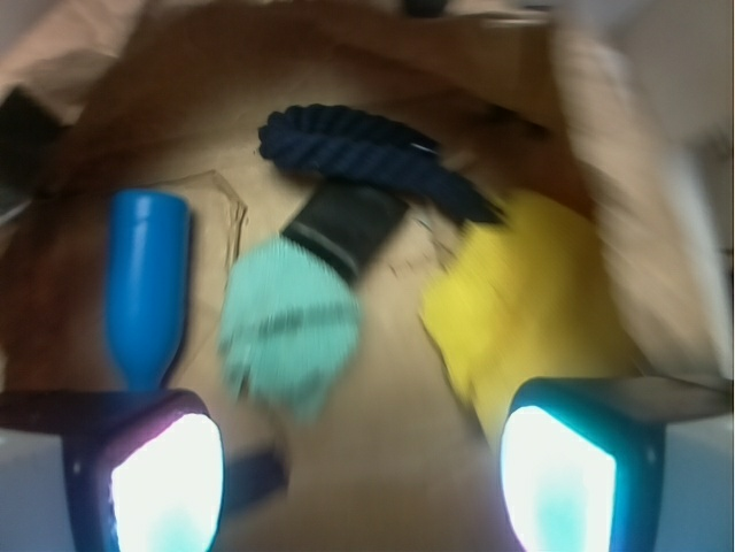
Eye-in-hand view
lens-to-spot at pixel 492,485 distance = 18.6 cm
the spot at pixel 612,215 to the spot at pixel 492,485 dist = 14.9 cm
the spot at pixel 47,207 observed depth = 17.5 cm
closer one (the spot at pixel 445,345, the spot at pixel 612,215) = The spot at pixel 612,215
